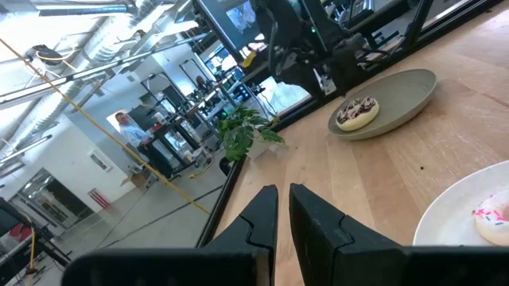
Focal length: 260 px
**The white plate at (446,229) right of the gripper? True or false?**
true

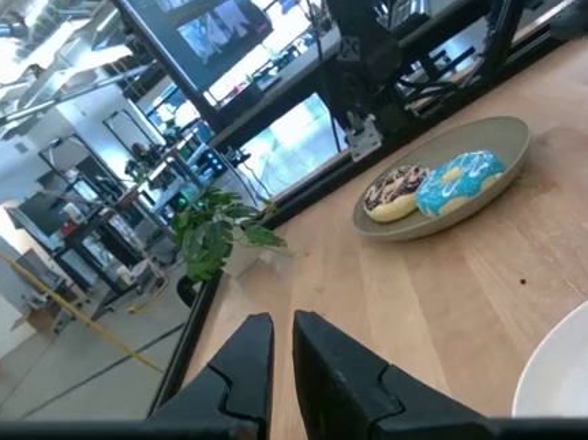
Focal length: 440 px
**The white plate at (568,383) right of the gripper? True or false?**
true

